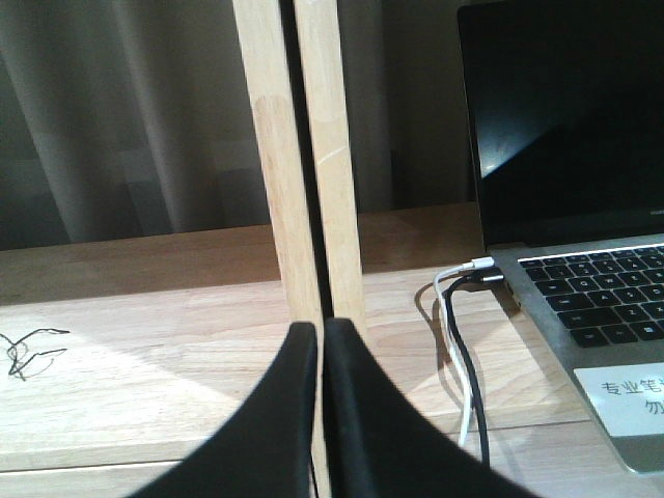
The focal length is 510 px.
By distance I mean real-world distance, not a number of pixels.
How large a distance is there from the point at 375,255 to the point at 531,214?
0.144 metres

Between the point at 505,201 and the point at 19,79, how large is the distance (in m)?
0.534

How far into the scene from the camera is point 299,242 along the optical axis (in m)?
0.237

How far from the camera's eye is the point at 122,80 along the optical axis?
596 mm

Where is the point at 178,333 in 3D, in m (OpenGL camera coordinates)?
(-0.110, -0.083, -0.405)

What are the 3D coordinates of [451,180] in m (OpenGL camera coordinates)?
(0.164, 0.059, -0.640)

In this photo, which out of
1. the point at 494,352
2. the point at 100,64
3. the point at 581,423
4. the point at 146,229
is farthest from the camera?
the point at 146,229

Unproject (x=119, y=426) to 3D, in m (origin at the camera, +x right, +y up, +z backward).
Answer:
(-0.122, -0.122, -0.318)

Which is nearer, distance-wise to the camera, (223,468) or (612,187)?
(223,468)

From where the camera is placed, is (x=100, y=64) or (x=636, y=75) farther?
(x=100, y=64)

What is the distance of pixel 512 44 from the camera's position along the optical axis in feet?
1.457

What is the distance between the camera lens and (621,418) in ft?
0.871

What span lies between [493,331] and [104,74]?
498 millimetres

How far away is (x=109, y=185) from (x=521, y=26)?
0.495 m

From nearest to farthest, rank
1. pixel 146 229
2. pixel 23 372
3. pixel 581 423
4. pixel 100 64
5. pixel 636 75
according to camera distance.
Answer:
pixel 581 423 → pixel 23 372 → pixel 636 75 → pixel 100 64 → pixel 146 229

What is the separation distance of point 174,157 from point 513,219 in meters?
0.399

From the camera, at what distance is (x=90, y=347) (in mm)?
405

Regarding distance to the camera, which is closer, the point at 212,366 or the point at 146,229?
the point at 212,366

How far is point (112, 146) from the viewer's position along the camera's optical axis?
629 millimetres

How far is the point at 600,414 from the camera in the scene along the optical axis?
270mm

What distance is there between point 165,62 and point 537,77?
39.3 cm

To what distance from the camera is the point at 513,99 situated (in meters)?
0.448

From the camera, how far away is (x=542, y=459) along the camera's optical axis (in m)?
0.296
